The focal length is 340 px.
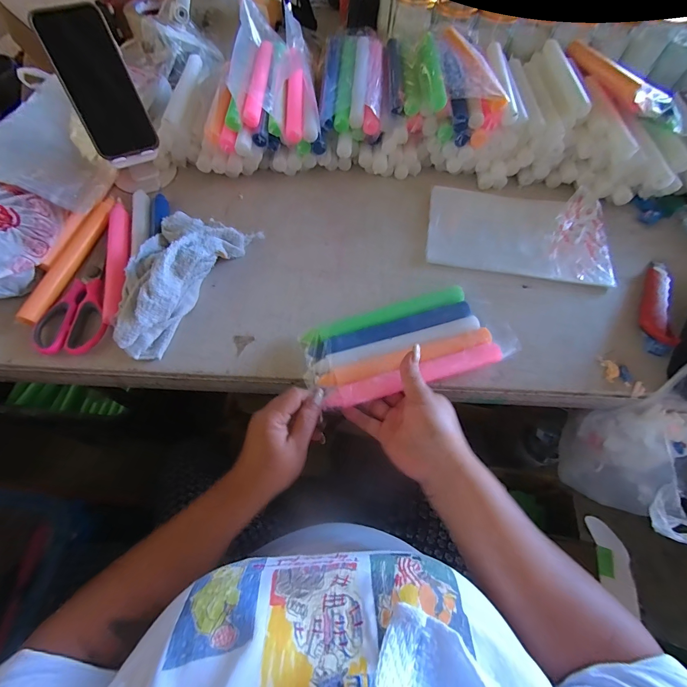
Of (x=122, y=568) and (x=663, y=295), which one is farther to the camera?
(x=663, y=295)

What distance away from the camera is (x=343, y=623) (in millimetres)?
207

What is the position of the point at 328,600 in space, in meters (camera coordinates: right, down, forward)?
(-0.010, 0.168, 0.221)

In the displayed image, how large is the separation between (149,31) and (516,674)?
104.1 centimetres

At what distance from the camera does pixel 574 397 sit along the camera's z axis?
409mm

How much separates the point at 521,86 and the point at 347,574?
714 millimetres

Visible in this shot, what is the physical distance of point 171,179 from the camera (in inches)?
21.96

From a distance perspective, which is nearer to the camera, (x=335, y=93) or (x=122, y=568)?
(x=122, y=568)

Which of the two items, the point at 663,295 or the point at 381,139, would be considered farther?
the point at 381,139

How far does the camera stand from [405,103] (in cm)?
50.8

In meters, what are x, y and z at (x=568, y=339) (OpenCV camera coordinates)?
(0.280, -0.005, 0.423)

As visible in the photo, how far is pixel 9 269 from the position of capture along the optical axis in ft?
1.31

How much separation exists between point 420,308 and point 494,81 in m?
0.35

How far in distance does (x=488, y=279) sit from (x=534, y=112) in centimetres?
27.7

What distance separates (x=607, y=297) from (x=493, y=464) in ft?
2.15

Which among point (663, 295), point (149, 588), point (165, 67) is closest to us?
point (149, 588)

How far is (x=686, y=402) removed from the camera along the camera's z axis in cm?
39.5

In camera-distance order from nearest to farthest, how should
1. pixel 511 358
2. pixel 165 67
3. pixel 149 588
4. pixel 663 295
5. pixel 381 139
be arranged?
pixel 149 588
pixel 511 358
pixel 663 295
pixel 381 139
pixel 165 67

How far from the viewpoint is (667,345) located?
16.38 inches

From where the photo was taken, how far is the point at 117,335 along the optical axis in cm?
37.0

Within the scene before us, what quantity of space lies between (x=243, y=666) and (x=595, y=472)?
0.49 m

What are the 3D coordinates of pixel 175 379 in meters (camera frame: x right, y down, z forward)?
(-0.202, 0.044, 0.408)

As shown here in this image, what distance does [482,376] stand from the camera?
394 millimetres
